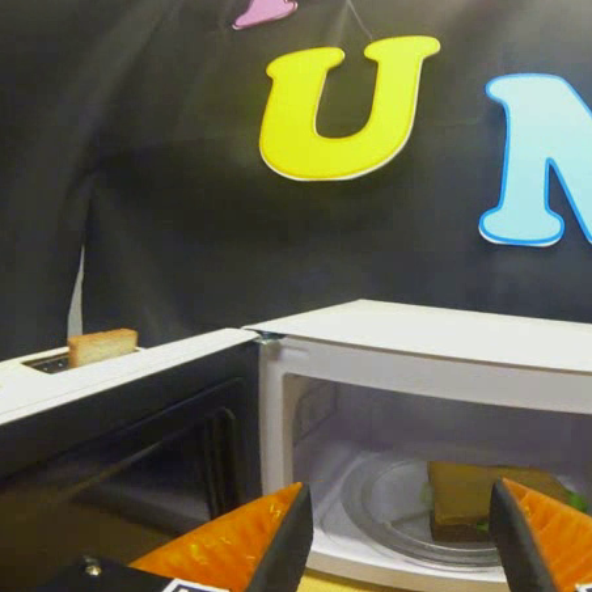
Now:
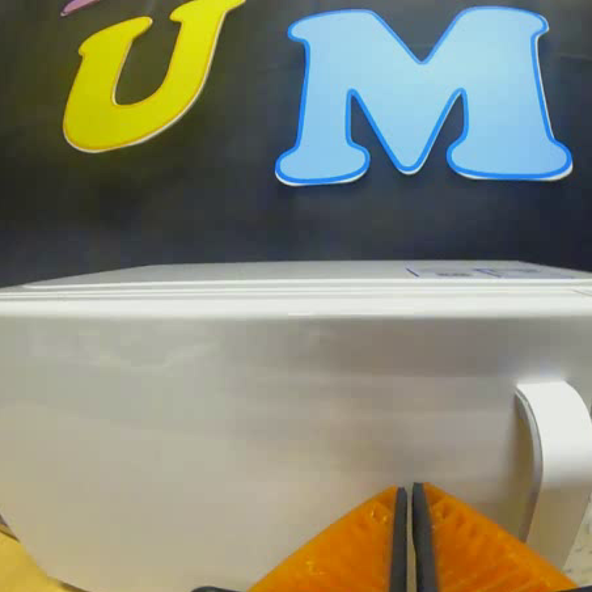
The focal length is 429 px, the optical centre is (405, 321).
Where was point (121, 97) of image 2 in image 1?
[323, 129]
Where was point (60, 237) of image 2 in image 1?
[252, 254]
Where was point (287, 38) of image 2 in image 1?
[485, 95]
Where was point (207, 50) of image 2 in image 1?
[410, 96]
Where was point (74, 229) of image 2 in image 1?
[268, 249]
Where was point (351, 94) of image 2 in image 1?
[549, 163]
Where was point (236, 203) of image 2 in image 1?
[440, 250]
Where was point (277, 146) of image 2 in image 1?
[478, 202]
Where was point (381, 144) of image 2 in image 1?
[575, 214]
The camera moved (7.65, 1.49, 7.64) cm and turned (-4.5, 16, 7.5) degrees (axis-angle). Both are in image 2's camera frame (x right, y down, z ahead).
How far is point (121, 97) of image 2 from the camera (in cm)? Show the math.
Same point in image 1: (323, 129)
Lens distortion: too large to triangulate
Depth by eye ~ 43.3 cm
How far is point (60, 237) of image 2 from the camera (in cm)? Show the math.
Same point in image 1: (252, 254)
Lens distortion: too large to triangulate
Depth by eye ~ 46.9 cm
